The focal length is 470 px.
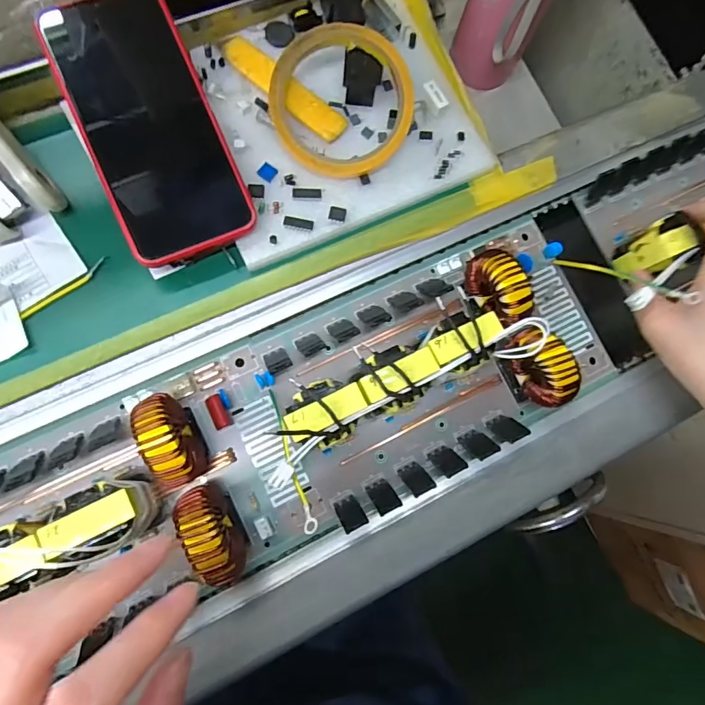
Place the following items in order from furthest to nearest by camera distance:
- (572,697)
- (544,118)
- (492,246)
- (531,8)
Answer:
(572,697) > (544,118) > (531,8) > (492,246)

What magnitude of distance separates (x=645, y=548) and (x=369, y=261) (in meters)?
0.913

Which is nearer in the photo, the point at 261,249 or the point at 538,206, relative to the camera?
the point at 261,249

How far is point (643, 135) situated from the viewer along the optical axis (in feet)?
1.180

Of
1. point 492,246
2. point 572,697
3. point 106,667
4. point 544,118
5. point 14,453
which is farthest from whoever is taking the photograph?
point 572,697

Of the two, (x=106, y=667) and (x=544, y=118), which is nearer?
(x=106, y=667)

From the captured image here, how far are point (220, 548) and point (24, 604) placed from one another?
0.364 feet

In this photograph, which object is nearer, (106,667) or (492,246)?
(106,667)

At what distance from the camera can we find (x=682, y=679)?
102.4cm

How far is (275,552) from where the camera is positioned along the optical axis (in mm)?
292

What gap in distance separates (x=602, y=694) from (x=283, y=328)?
1.311m

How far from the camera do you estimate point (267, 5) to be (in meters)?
0.322

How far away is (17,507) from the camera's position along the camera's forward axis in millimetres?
282

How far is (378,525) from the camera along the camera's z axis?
30.0cm

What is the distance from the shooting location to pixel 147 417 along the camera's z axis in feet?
0.832

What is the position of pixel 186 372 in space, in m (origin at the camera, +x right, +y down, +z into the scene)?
(-0.107, 0.013, 0.302)

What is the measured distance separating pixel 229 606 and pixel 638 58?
0.615 meters

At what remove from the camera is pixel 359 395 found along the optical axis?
0.866 ft

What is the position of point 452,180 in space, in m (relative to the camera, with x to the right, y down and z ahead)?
(0.069, -0.118, 0.323)

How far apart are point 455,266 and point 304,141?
134mm

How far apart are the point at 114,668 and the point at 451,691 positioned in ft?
1.217

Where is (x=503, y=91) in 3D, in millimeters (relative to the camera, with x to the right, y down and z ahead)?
(156, -269, 485)

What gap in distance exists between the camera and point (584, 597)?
117.7 centimetres
